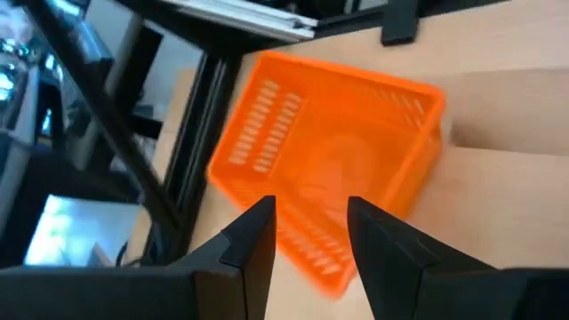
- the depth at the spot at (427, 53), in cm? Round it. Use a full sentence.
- From the viewpoint of this photo, the spot at (427, 53) is 18 centimetres away.
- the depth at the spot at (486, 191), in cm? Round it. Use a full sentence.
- From the viewpoint of this photo, the spot at (486, 191) is 14 centimetres away.
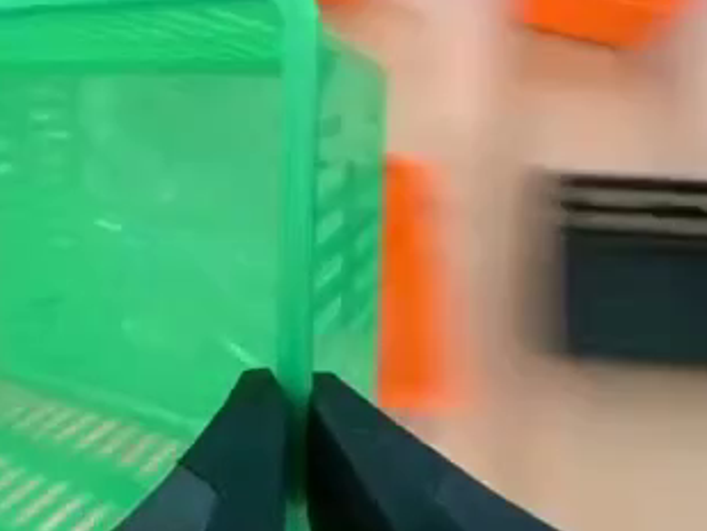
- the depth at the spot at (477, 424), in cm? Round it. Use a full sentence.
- From the viewpoint of this photo, the spot at (477, 424) is 46 centimetres away.
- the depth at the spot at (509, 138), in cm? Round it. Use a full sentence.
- From the viewpoint of this photo, the spot at (509, 138) is 53 centimetres away.
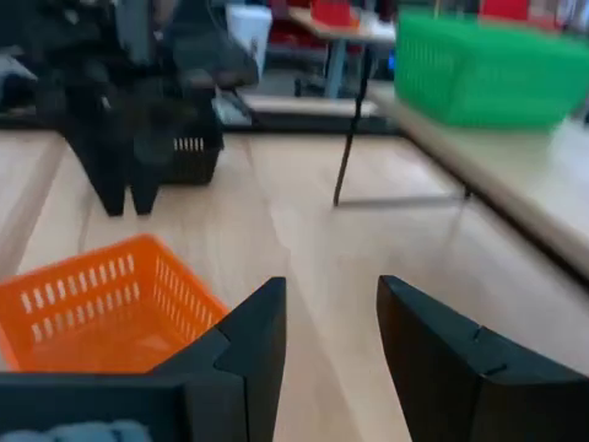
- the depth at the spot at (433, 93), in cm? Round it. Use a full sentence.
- From the viewpoint of this photo, the spot at (433, 93) is 31 centimetres away.
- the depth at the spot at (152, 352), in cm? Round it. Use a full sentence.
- From the viewpoint of this photo, the spot at (152, 352) is 28 centimetres away.
